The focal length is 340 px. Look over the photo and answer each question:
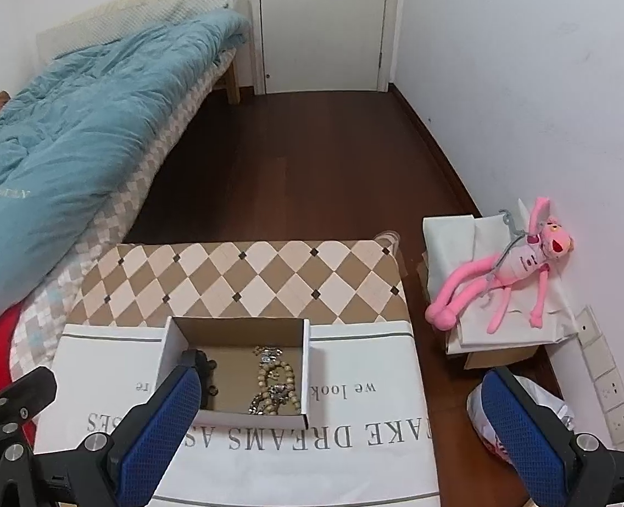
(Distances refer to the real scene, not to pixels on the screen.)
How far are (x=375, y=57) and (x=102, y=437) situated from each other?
2.458m

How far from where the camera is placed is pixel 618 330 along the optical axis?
0.502 meters

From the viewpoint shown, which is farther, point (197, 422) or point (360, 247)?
point (360, 247)

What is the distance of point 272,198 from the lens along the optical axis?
1.397 meters

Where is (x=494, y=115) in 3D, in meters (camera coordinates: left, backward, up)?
(-0.622, -0.989, 0.494)

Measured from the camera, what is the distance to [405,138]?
1.740 m

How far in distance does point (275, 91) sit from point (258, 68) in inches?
8.64

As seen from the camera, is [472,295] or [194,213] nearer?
[472,295]

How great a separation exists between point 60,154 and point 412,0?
1.951m

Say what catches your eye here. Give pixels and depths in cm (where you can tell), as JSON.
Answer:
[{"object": "pink plush toy", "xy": [508, 267], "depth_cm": 77.6}, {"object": "box", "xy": [301, 366]}, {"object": "wooden floor", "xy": [316, 174], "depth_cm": 150.6}, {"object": "beads", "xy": [280, 383], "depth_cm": 41.5}]

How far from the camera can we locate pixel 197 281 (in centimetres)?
53.2

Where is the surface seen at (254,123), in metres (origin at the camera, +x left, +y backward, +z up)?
(0.349, -1.895, 0.773)

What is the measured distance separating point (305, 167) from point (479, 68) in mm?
881

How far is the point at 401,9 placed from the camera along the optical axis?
1.731 meters

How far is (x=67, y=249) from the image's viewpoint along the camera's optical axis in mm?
549

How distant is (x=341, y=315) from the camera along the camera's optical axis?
484mm

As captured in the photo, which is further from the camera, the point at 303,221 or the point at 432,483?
the point at 303,221

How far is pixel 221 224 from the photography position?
129.9 cm
